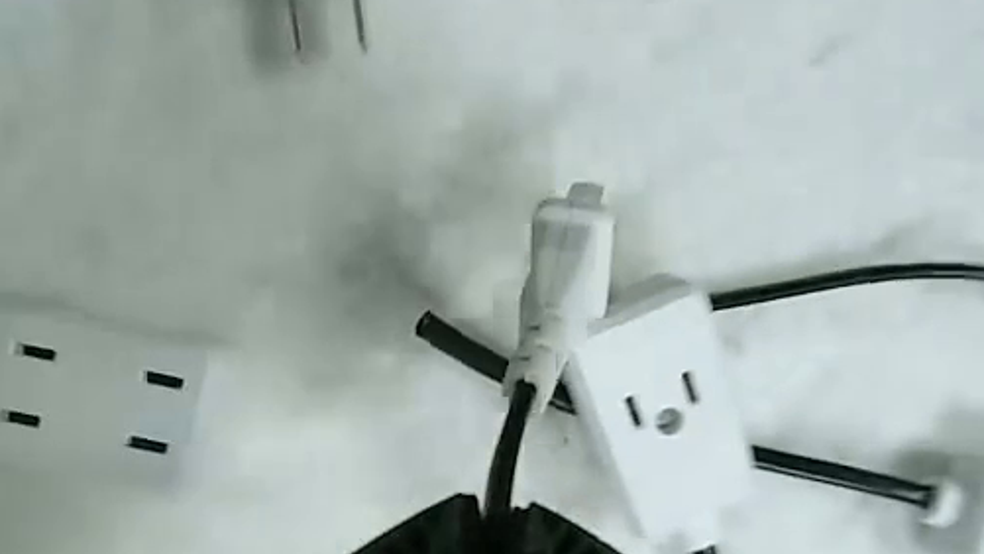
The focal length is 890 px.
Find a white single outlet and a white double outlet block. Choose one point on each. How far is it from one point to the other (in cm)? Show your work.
White single outlet: at (666, 411), depth ≈ 18.3 cm
White double outlet block: at (63, 389), depth ≈ 16.6 cm
Difference across the image ≈ 11.5 cm
Depth difference = 18.3 - 16.6 = 1.7 cm
Distance = √(difference across the image² + depth difference²) = √(11.5² + 1.7²) = 11.6 cm
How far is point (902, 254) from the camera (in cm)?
21.7
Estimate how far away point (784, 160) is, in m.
0.21
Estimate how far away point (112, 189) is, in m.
0.18
